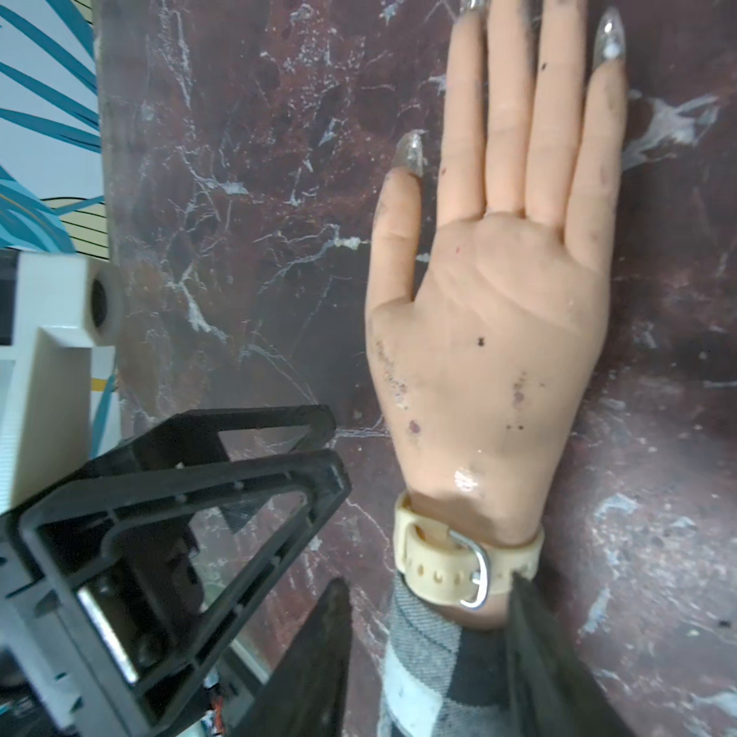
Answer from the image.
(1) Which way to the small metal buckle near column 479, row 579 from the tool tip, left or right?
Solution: right
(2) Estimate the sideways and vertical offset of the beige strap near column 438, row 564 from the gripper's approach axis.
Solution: right by 0.003 metres, down by 0.021 metres
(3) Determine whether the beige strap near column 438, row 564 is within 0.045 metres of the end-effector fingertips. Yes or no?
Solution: yes
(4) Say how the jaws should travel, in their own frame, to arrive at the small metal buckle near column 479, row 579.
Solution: right by 0.016 metres, down by 0.025 metres, forward by 0.024 metres
